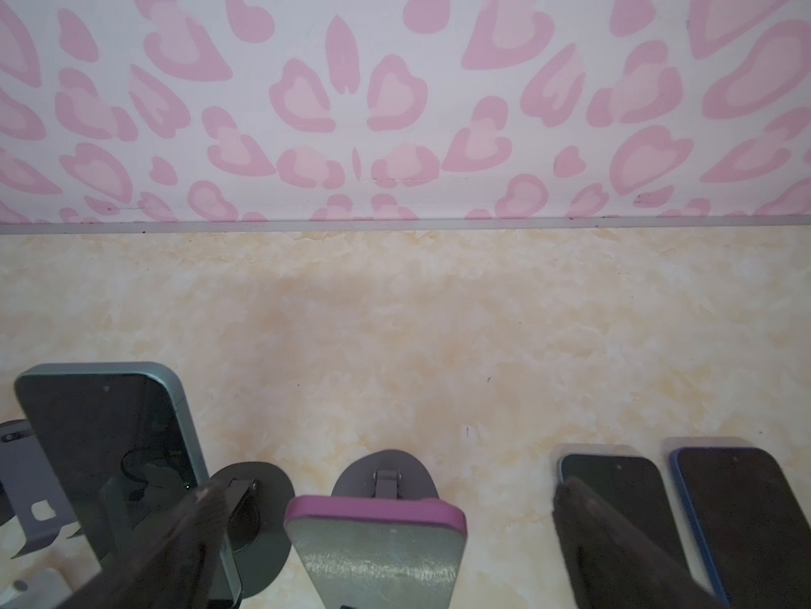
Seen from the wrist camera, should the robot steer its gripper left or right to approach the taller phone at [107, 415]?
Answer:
left
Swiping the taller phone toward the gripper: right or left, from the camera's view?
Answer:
right
